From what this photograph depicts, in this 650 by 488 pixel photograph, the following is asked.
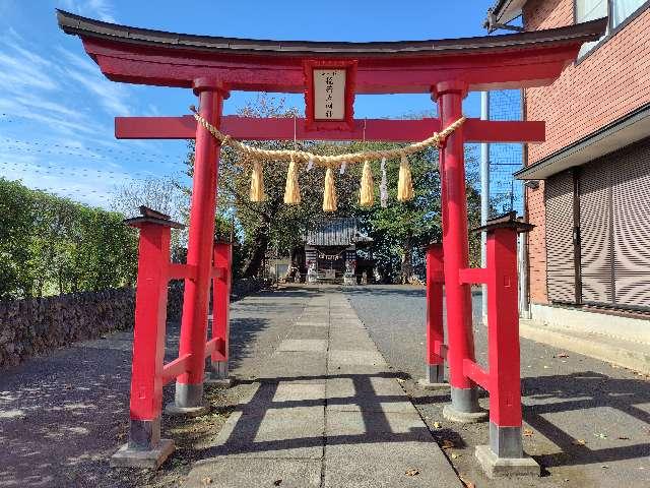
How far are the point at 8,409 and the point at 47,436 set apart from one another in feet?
3.15

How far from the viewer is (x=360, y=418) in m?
3.81

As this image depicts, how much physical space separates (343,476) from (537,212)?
9060mm

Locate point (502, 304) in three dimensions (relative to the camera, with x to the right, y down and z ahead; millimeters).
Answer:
(1218, 415, 3025)

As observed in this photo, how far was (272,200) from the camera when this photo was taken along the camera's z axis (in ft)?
71.6

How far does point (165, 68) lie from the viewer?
14.5ft

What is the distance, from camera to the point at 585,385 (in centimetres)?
519

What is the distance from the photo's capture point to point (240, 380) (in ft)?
17.3

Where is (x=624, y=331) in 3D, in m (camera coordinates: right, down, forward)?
(4.71, 1.38, 6.93)

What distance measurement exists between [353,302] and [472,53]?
1427 centimetres

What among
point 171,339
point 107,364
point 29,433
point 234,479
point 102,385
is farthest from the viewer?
point 171,339

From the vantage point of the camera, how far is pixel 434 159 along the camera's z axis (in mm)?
37031

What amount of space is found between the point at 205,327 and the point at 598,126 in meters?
7.69

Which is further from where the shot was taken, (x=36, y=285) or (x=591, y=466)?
(x=36, y=285)

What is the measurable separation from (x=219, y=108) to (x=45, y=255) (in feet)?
20.6

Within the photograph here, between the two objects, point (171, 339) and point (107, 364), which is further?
point (171, 339)

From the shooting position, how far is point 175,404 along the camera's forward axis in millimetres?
4199

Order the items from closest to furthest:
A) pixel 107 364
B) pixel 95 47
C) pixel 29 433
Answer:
1. pixel 29 433
2. pixel 95 47
3. pixel 107 364

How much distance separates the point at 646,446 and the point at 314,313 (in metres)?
10.0

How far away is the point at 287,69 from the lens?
4508mm

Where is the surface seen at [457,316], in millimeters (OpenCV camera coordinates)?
(1238, 678, 4109)

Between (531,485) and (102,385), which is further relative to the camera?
(102,385)

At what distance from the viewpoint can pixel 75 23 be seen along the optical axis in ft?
13.6
